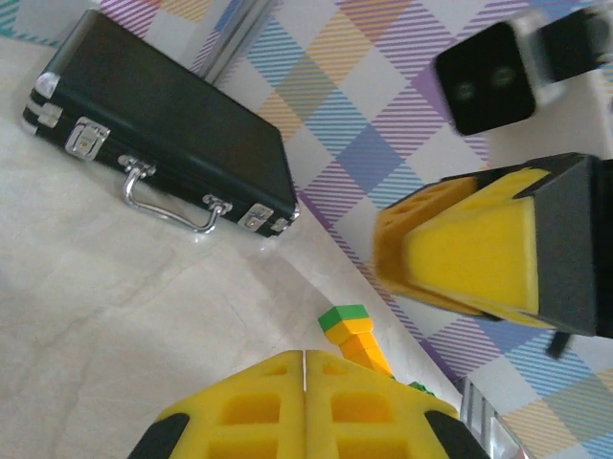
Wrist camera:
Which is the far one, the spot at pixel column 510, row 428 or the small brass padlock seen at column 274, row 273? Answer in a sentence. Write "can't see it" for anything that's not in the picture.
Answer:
can't see it
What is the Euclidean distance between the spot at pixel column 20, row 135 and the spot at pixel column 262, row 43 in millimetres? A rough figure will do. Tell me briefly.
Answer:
Straight line: 483 millimetres.
